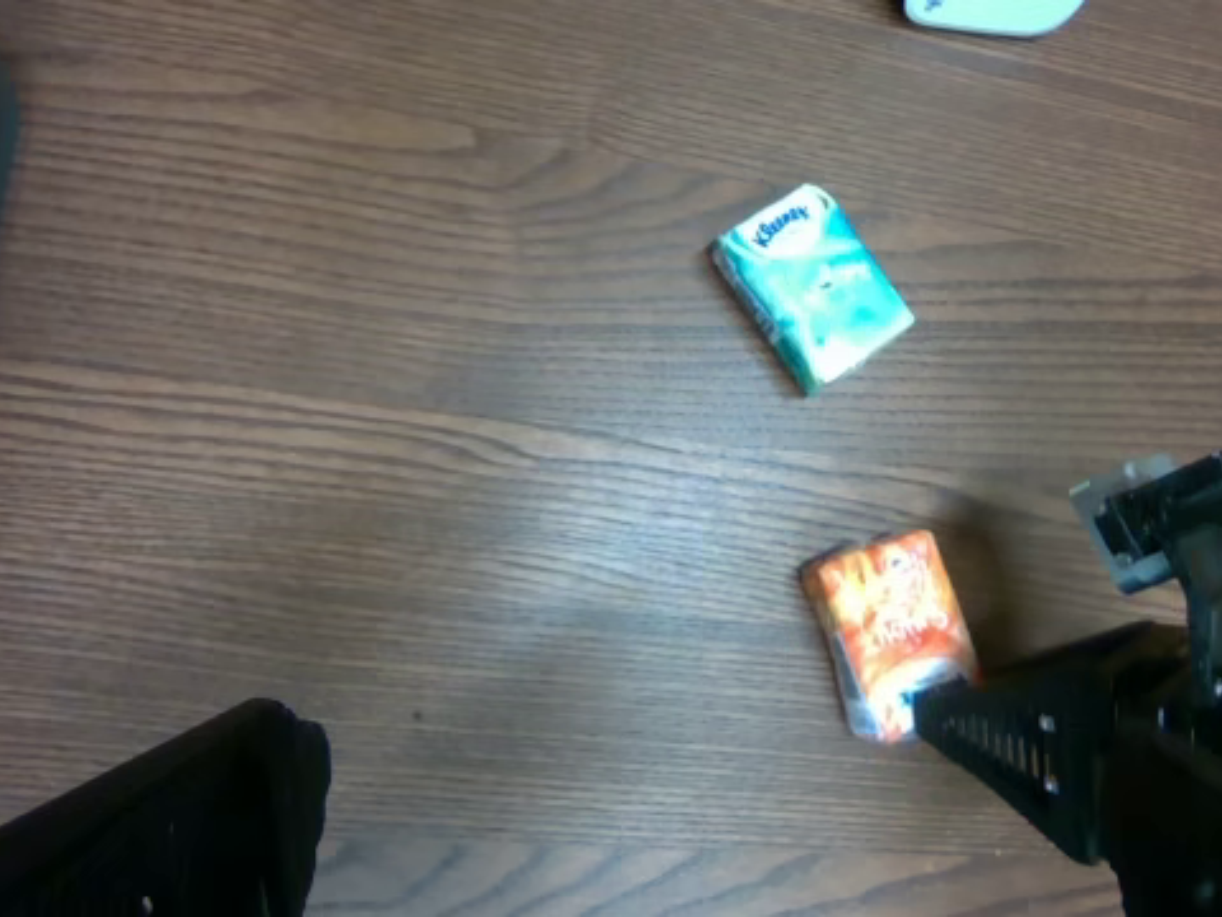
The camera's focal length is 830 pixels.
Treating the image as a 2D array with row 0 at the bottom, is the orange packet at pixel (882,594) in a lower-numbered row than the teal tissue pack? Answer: yes
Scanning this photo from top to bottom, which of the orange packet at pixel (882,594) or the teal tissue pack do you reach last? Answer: the orange packet
